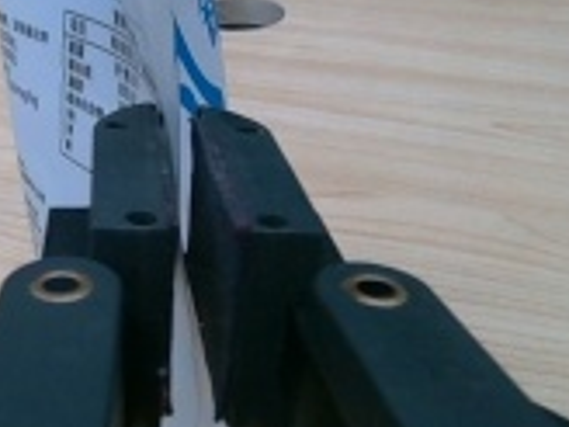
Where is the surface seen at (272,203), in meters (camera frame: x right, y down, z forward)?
(-0.002, -0.001, 0.083)

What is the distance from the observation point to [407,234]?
264 millimetres

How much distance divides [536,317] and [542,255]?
2.9 centimetres

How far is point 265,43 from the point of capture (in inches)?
14.87

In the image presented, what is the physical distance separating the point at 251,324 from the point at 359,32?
328 mm

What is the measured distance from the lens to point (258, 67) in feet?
1.170

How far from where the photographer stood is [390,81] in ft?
1.146

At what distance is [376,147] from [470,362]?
0.795ft

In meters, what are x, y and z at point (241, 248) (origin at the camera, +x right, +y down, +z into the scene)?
(-0.005, 0.003, 0.077)

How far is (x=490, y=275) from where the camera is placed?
0.250m

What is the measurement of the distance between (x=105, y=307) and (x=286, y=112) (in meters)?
0.263

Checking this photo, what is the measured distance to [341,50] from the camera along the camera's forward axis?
1.229 feet

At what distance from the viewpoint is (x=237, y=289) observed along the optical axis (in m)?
0.079

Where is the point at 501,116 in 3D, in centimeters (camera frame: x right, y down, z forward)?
(8.5, -4.0, 32.8)

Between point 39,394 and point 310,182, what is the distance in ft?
0.762

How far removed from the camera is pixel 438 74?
354 mm

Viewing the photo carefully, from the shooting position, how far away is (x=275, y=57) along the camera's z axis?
0.366 meters
